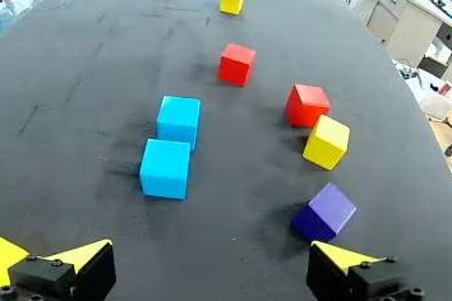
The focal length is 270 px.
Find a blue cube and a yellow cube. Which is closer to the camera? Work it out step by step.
Blue cube: pixel (165, 163), depth: about 17.5 cm
Yellow cube: pixel (327, 144), depth: about 20.7 cm
Compare the depths: 17.5 < 20.7
Closer to the camera: blue cube
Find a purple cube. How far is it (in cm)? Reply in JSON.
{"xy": [327, 214], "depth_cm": 16.4}
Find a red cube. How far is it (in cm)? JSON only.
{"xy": [307, 103], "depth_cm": 23.1}
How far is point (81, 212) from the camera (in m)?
0.175
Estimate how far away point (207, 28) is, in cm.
35.5
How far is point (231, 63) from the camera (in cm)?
26.3
